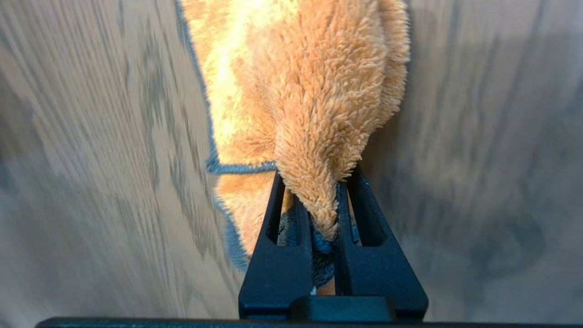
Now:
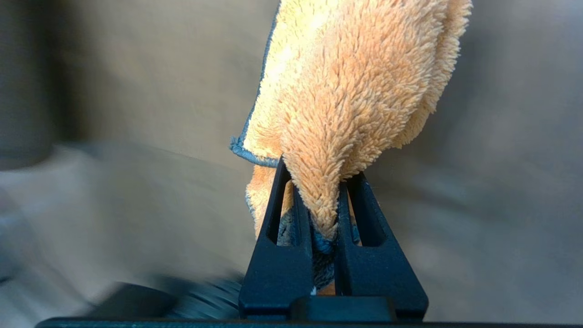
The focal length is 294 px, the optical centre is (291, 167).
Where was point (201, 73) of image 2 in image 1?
[102, 91]
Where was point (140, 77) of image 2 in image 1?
[35, 92]
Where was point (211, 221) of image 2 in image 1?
[139, 261]
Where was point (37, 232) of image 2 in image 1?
out of view
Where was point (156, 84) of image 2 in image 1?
[54, 101]
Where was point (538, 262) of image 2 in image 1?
out of view
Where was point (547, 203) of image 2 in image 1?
[524, 275]
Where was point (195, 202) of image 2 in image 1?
[119, 240]
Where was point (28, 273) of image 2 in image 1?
out of view
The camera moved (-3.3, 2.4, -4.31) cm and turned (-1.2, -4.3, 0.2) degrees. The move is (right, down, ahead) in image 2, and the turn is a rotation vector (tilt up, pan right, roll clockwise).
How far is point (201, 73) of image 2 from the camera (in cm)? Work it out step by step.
Match in image 1: (102, 91)
Lens distortion: small
Without the rotation = (102, 91) rotated by (1.2, 4.3, -0.2) degrees = (131, 88)
Shift in x = 131 - 201 = -70 px
Pixels from centre = 131 - 291 = -160 px
Depth = (focal length × move right - pixels from centre × move ahead) / shift = (294 × (-3.3) - (-160) × (-4.31)) / (-70) = (-970.2 - 689.6) / (-70) = -1659.8 / (-70) = 23.7 cm
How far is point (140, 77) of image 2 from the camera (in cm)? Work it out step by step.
Match in image 1: (35, 92)
Lens distortion: small
Without the rotation = (35, 92) rotated by (1.2, 4.3, -0.2) degrees = (70, 91)
Shift in x = 70 - 140 = -70 px
Pixels from centre = 70 - 291 = -221 px
Depth = (focal length × move right - pixels from centre × move ahead) / shift = (294 × (-3.3) - (-221) × (-4.31)) / (-70) = (-970.2 - 952.51) / (-70) = -1922.71 / (-70) = 27.5 cm
